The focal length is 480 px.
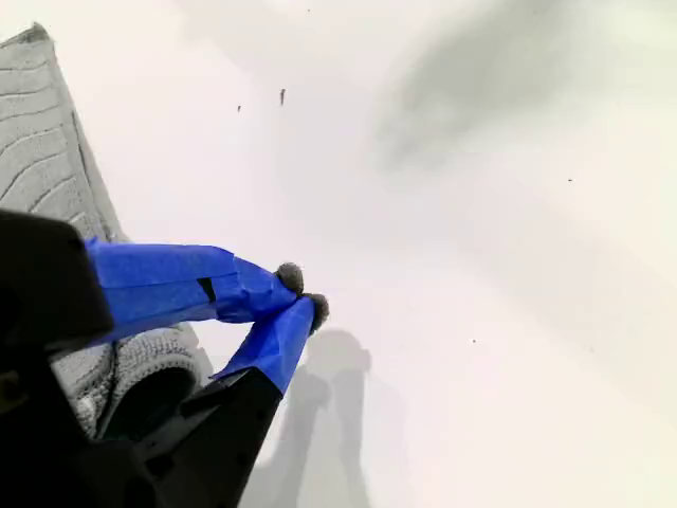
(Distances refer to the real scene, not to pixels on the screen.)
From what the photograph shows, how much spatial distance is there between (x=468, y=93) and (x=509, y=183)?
0.133 feet

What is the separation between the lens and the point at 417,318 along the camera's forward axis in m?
0.168

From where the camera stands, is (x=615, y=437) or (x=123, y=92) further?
(x=123, y=92)

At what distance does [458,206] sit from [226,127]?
12.2cm

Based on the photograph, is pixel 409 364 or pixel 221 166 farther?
pixel 221 166

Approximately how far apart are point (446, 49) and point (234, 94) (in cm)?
10.4

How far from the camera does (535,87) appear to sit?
6.76 inches

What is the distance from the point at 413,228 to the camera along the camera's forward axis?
0.177 meters

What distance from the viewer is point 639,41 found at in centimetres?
16.0

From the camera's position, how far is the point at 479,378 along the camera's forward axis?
6.09 inches

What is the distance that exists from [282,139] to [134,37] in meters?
0.137

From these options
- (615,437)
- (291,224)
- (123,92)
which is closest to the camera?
(615,437)

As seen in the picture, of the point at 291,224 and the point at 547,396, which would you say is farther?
the point at 291,224

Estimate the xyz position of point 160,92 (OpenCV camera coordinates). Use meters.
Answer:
(-0.097, -0.086, 0.257)

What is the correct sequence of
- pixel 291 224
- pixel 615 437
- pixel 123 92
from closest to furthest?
pixel 615 437 → pixel 291 224 → pixel 123 92

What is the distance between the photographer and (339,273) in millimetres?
184

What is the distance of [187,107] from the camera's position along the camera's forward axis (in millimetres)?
245

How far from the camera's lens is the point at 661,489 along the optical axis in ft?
0.429

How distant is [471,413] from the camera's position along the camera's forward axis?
153mm

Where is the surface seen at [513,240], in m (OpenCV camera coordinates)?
(0.058, -0.004, 0.162)

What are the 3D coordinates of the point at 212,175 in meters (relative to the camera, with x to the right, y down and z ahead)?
(-0.061, -0.037, 0.225)

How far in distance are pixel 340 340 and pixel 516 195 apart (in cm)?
8.1

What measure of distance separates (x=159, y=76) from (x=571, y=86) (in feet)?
0.677
